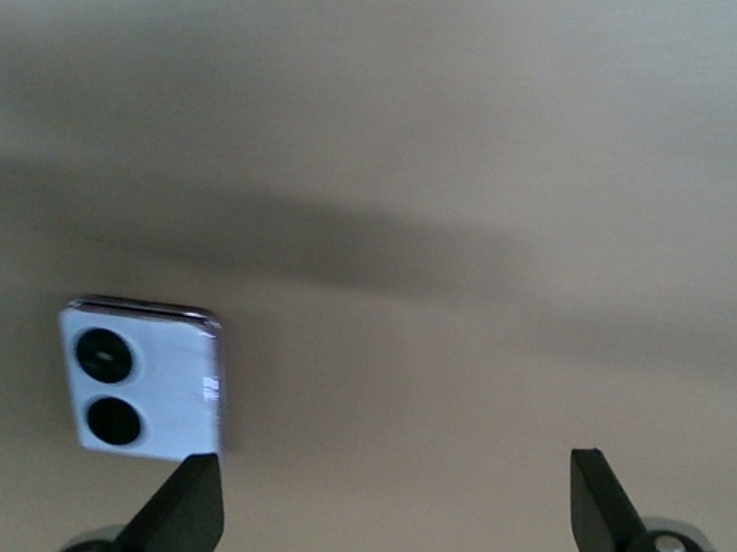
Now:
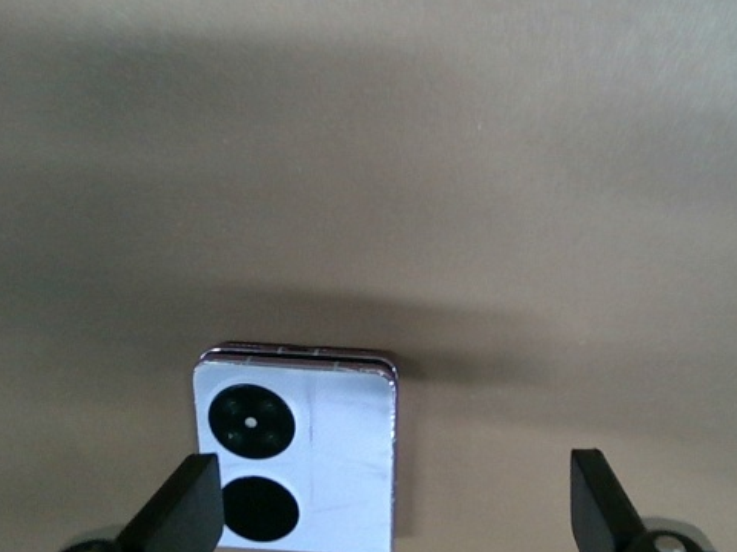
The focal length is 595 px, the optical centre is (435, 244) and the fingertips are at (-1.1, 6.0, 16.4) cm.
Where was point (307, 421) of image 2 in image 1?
[149, 358]
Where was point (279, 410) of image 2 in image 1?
[125, 348]
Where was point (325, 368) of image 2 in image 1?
[161, 320]
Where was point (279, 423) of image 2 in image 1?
[126, 358]
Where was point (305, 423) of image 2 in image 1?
[147, 360]
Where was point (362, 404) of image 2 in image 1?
[187, 348]
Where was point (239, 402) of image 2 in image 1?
[95, 341]
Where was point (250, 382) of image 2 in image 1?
[103, 327]
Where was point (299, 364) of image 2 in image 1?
[141, 315]
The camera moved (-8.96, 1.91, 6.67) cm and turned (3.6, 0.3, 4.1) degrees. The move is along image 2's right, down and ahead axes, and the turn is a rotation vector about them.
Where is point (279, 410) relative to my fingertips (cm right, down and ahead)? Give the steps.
In image 1: (125, 348)
Lens distortion: small
With the camera's turn undone = (125, 348) rotated by (-3.6, -0.3, -4.1) degrees = (126, 410)
Disparity in x = 126 - 279 = -153 px
Pixels from centre = 126 - 435 = -309 px
Depth = (focal length · move right - pixels from centre · move ahead) / disparity = (595 · (-8.96) - (-309) · 6.67) / (-153) = (-5331.2 - (-2061.03)) / (-153) = -3270.17 / (-153) = 21.4 cm
Right of the camera = (x - centre x) · depth / focal length = (279 - 435) · 21.4 / 595 = -5.6 cm
Down from the camera = (y - centre y) · depth / focal length = (410 - 244) · 21.4 / 595 = 6.0 cm
From the fingertips = (right, down, depth) - fingertips = (-5.6, 6.0, 21.4) - (-1.1, 6.0, 16.4) = (-4.5, 0.0, 5.0) cm
Between the fingers? no
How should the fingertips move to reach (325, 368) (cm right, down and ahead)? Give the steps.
In image 1: (161, 320)
Lens distortion: small
With the camera's turn undone = (161, 320) rotated by (-3.6, -0.3, -4.1) degrees = (162, 378)
Disparity in x = 162 - 325 = -163 px
Pixels from centre = 162 - 435 = -273 px
Depth = (focal length · move right - pixels from centre · move ahead) / disparity = (595 · (-8.96) - (-273) · 6.67) / (-163) = (-5331.2 - (-1820.91)) / (-163) = -3510.29 / (-163) = 21.5 cm
Right of the camera = (x - centre x) · depth / focal length = (325 - 435) · 21.5 / 595 = -4.0 cm
Down from the camera = (y - centre y) · depth / focal length = (368 - 244) · 21.5 / 595 = 4.5 cm
From the fingertips = (right, down, depth) - fingertips = (-4.0, 4.5, 21.5) - (-1.1, 6.0, 16.4) = (-2.9, -1.5, 5.1) cm
Between the fingers? no
